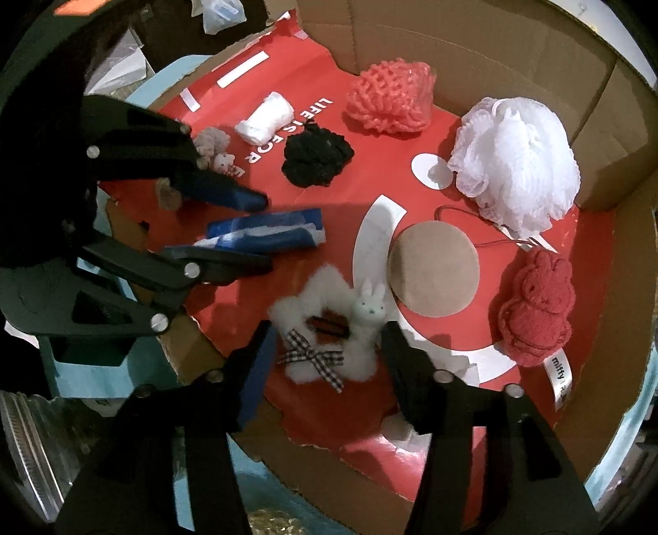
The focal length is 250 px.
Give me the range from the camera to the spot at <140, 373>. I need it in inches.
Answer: 5.5 in
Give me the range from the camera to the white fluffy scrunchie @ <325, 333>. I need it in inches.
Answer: 4.8 in
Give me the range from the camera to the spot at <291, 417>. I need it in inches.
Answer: 4.4 in
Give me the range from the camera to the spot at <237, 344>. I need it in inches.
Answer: 5.1 in
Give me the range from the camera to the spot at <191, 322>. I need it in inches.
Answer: 5.0 in
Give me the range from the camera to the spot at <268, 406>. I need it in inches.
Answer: 4.4 in
